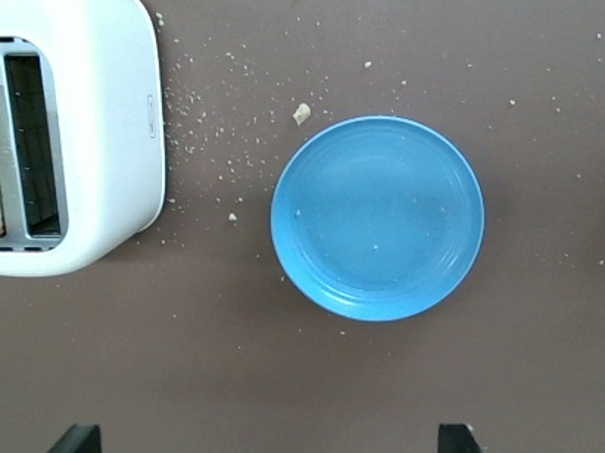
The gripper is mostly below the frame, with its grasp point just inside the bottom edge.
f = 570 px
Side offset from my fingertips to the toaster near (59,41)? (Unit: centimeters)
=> Left by 15.5cm.
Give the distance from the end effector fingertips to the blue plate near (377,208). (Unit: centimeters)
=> ~39.9cm.
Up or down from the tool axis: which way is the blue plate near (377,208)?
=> Up.
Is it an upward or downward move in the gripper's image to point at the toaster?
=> Up.
